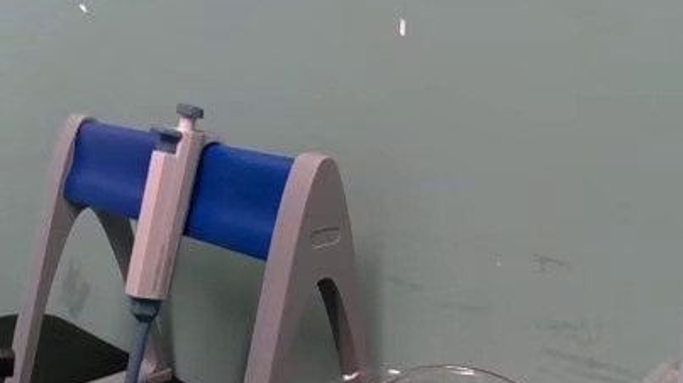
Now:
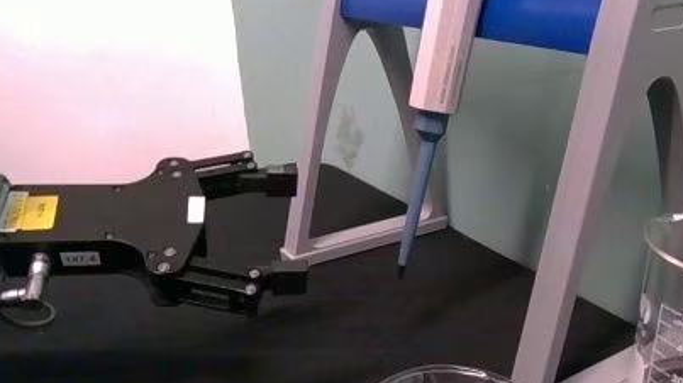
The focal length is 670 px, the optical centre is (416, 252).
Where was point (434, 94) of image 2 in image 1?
[147, 284]
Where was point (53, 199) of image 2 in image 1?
out of view
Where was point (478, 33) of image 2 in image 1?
[186, 232]
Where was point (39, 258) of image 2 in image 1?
out of view
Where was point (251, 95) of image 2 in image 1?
out of view
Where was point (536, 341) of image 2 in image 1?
out of view
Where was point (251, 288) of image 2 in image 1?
out of view
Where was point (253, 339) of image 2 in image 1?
out of view
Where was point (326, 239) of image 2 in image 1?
out of view
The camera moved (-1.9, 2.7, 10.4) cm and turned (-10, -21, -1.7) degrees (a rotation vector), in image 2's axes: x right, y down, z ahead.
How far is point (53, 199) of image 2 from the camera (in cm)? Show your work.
Match in image 1: out of view, so can't triangulate
Depth ≈ 33.8 cm
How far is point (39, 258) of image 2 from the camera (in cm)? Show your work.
Match in image 1: out of view, so can't triangulate
Depth ≈ 32.1 cm
